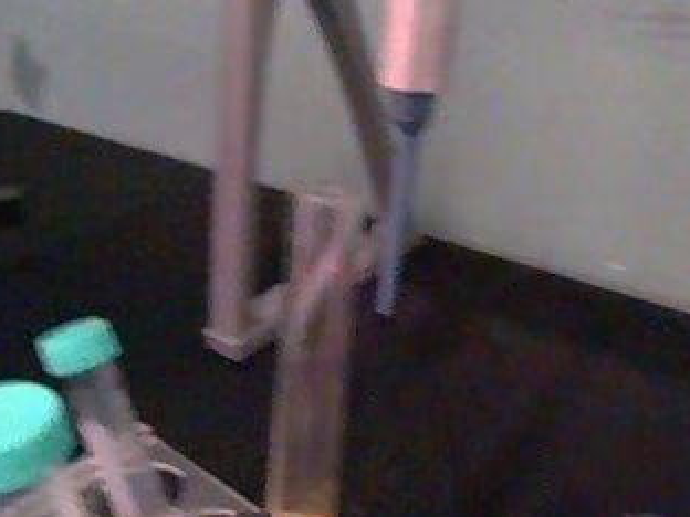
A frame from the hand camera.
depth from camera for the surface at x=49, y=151 Approximately 797 millimeters.
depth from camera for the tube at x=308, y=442 Approximately 232 millimeters.
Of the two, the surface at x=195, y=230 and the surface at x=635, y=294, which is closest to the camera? The surface at x=635, y=294.
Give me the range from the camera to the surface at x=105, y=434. Approximately 284 millimeters.
